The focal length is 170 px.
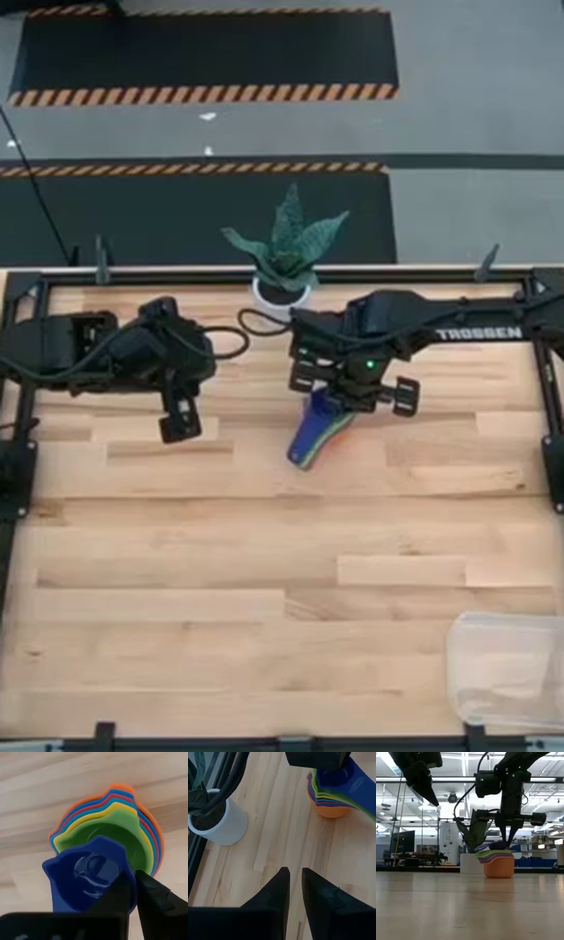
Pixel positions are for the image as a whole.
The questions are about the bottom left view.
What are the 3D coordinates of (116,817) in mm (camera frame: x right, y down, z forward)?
(14, -17, 102)

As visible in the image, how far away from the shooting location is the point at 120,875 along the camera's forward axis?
93mm

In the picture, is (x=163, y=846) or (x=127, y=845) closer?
(x=127, y=845)

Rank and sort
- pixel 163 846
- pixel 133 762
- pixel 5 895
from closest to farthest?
pixel 133 762 → pixel 163 846 → pixel 5 895

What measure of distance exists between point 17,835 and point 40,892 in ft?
0.268

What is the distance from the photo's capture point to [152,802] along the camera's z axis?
0.158 metres

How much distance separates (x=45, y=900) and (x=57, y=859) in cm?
15.1

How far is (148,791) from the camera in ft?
0.510

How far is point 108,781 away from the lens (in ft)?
0.529

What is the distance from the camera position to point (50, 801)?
0.184m

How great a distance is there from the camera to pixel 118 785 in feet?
0.522

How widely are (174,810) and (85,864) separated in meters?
0.102

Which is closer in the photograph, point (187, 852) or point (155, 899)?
point (155, 899)

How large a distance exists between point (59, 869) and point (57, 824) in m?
0.088

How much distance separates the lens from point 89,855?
0.115 metres

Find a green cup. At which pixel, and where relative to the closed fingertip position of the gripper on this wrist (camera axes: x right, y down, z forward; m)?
(127, 830), offset (-0.005, -0.029, 0.000)

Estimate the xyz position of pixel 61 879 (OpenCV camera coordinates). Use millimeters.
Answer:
(-21, 22, 116)

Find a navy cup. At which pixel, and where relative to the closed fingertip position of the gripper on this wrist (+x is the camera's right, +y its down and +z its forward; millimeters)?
[84, 874], offset (-32, 1, 14)

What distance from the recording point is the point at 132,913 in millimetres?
216
